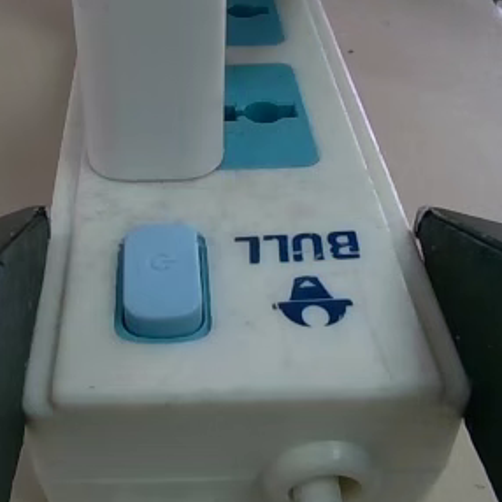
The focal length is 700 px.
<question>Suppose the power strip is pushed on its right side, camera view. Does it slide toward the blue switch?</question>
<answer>yes</answer>
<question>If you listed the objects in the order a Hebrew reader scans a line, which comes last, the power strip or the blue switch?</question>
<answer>the blue switch</answer>
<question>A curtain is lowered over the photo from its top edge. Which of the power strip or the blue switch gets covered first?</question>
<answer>the blue switch</answer>
